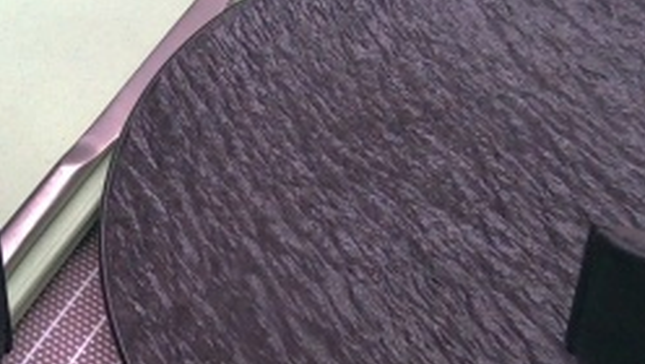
Quick one: depth of the spot at (61, 334)?
160 mm
Depth difference? the spot at (159, 165) vs. the spot at (620, 308).
85 mm
What distance is the spot at (175, 126) from the camera at?
179 mm
Camera-to-spot at (635, 94) range?
197 mm
For the spot at (433, 45) and the spot at (407, 300), which is farther from the camera?
The spot at (433, 45)
